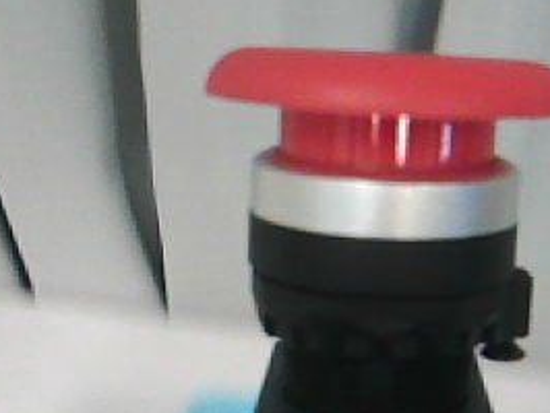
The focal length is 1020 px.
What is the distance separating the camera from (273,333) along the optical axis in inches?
4.50

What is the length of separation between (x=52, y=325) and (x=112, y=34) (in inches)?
7.41

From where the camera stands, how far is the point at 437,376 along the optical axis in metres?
0.110

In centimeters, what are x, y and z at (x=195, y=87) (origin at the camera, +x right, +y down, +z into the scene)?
(-3.4, -5.1, 45.0)

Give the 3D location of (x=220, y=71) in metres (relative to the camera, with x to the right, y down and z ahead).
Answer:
(-0.006, -0.014, 0.108)

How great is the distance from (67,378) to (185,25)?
221 mm

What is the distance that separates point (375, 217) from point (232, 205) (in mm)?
399

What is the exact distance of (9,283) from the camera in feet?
1.983

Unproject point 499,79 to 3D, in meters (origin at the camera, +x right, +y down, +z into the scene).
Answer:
(0.022, -0.013, 0.100)

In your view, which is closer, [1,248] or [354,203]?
[354,203]

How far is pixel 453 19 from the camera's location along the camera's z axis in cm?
39.7

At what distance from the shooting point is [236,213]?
0.506 metres

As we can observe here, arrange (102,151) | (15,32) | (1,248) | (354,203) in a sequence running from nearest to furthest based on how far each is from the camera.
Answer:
(354,203), (15,32), (102,151), (1,248)

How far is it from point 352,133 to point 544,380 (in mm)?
470

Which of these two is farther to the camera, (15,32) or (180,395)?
(180,395)

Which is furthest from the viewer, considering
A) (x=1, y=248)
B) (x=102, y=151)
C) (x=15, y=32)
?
(x=1, y=248)

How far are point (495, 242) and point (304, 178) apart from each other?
0.072ft

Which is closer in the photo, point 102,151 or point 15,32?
point 15,32

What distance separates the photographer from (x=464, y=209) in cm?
10.4

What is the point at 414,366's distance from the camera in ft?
0.357

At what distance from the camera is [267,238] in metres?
0.111

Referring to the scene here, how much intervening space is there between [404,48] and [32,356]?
10.65 inches

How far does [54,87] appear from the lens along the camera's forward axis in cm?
47.7
